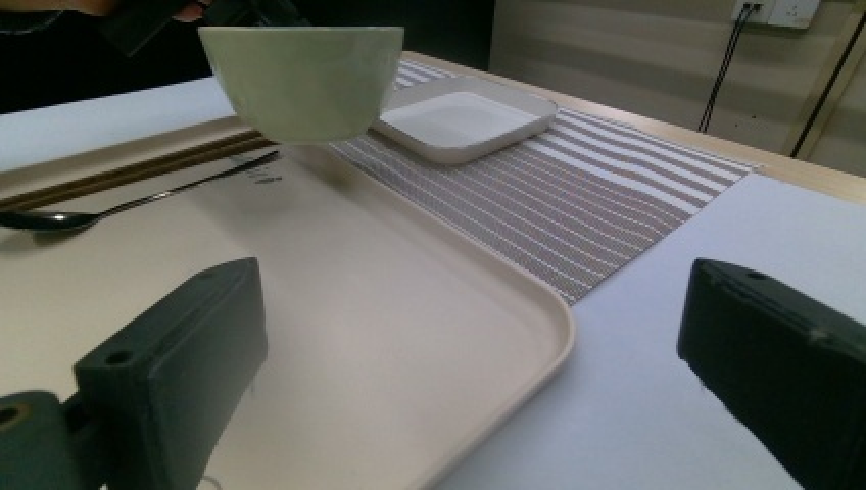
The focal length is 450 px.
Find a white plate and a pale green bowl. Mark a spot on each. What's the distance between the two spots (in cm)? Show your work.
White plate: pixel (456, 117), depth ~ 43.0 cm
Pale green bowl: pixel (305, 76), depth ~ 24.3 cm
Offset in the image plane ~ 9.8 cm
Depth offset = 43.0 - 24.3 = 18.7 cm
Total distance = sqrt(offset in the image plane**2 + depth offset**2) = sqrt(9.8**2 + 18.7**2) = 21.1 cm
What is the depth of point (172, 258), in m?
0.261
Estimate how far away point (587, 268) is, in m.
0.250
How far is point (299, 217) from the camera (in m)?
0.293
